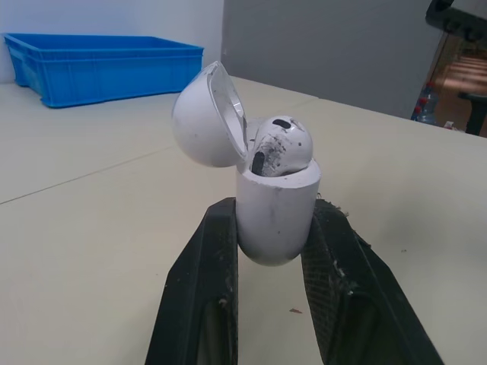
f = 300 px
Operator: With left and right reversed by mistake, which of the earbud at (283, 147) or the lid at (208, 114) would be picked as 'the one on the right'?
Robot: The lid
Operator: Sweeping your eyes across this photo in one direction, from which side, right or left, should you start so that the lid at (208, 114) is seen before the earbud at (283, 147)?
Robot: Left
